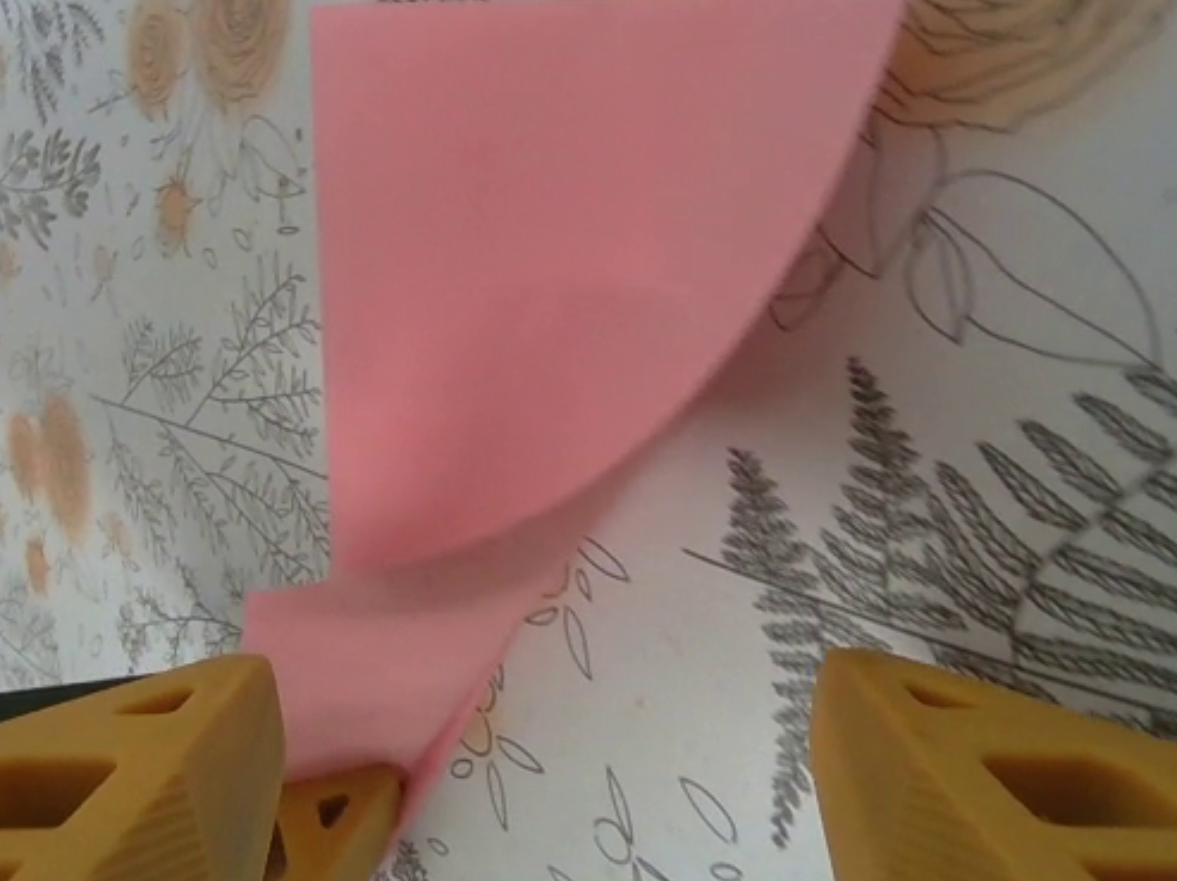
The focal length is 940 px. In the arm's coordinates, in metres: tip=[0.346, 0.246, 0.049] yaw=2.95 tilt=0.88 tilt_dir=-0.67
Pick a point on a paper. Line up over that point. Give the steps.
Paper: pixel (574, 189)
Spot straight below the gripper: (745, 613)
Gap right in the picture ≈ -0.023 m
Gap up in the picture ≈ 0.052 m
Picture right, in the arm's axes = (cos(yaw), sin(yaw)) = (cos(2.95), sin(2.95)) = (-0.982, 0.190)
Picture up, in the arm's axes = (-sin(yaw), cos(yaw)) = (-0.190, -0.982)
Move = gap right × picture right + gap up × picture up = -0.023 × (-0.982, 0.190) + 0.052 × (-0.190, -0.982) = (0.013, -0.055) m
Target = tip + move = (0.346, 0.246) + (0.013, -0.055) = (0.359, 0.191) m
Length of the move = √(0.013² + (-0.055)²) = 0.057 m
Lined up before moving (within 0.02 m)? 0.057 ≥ 0.02, so no
